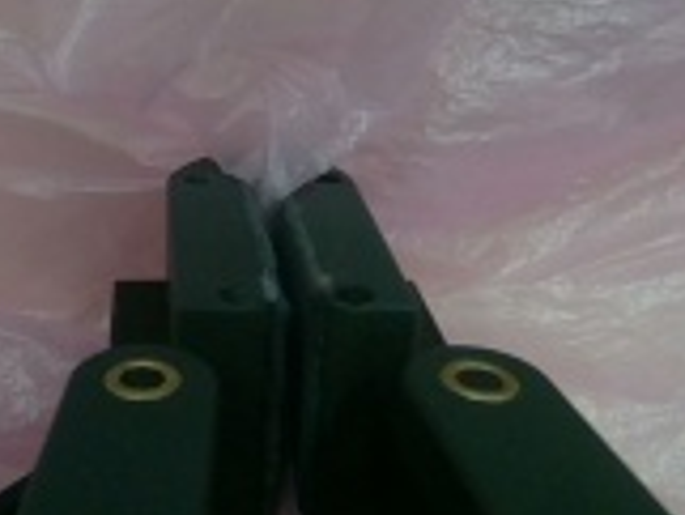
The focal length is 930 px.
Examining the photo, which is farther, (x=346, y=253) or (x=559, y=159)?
(x=559, y=159)

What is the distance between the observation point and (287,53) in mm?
144

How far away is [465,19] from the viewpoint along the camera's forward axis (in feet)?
0.489

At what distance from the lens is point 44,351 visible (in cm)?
13.7

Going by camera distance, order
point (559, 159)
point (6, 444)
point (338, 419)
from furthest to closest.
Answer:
point (559, 159)
point (6, 444)
point (338, 419)

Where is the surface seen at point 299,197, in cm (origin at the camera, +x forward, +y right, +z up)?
(10.4, -0.5, 0.7)

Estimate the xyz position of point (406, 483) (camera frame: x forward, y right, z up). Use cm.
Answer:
(7.7, 0.5, -1.8)

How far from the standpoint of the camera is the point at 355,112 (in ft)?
0.459

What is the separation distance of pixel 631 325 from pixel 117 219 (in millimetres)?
83

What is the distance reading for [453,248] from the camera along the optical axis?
15.4 centimetres

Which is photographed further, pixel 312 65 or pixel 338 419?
pixel 312 65

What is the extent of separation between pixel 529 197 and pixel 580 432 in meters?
0.089

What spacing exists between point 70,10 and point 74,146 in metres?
0.022

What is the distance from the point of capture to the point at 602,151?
160mm

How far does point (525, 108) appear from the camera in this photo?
0.151 metres

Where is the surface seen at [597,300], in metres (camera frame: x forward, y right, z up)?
(0.158, 0.039, -0.006)

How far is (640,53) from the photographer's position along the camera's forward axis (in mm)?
160

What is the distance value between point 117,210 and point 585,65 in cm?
7.9

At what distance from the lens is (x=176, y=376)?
0.073m

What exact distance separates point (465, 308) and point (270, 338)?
2.87 inches

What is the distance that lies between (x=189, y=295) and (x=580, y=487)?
3.5 centimetres

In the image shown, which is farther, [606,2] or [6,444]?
[606,2]

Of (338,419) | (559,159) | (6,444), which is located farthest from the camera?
(559,159)
